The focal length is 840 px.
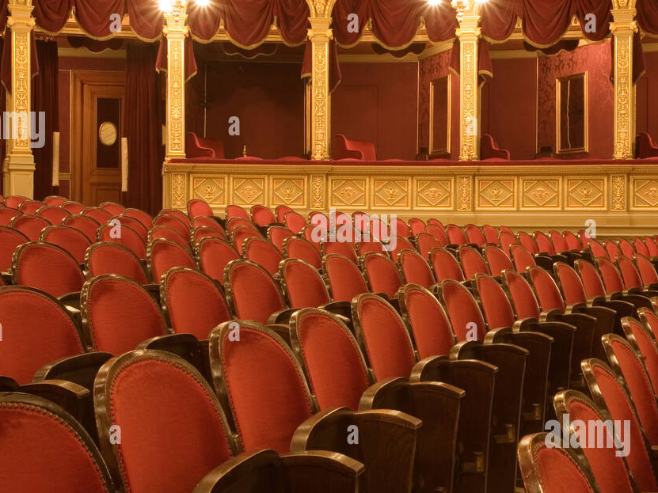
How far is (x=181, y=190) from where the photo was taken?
9233mm

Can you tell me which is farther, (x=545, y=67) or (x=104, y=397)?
(x=545, y=67)

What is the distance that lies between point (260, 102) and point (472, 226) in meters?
5.30

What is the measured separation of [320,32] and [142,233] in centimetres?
508

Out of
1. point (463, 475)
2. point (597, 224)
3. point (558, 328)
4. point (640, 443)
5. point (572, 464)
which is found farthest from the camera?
point (597, 224)

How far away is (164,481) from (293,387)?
0.48 meters

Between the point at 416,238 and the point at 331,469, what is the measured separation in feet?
13.2

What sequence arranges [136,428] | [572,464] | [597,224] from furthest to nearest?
[597,224], [136,428], [572,464]

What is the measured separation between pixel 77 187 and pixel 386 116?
4.35 metres

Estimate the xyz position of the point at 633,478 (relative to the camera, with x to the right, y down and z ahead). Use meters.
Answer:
(0.53, 0.40, 1.44)

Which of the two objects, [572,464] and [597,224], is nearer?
[572,464]

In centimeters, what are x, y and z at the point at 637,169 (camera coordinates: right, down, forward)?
(312, -78, 845)

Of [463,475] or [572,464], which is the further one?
[463,475]

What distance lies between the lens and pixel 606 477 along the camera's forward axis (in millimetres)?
1331

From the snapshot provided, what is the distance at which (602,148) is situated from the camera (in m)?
10.8

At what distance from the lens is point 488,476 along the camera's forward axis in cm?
251

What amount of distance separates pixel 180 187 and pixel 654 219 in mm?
4960

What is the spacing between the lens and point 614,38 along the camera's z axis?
886cm

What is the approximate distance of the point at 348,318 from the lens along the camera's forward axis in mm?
2704

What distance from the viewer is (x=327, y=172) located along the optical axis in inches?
359

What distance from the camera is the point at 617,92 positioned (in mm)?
8830

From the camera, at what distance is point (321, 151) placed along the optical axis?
9370mm

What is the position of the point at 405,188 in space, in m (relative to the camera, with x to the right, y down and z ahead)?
(0.82, -0.62, 9.01)
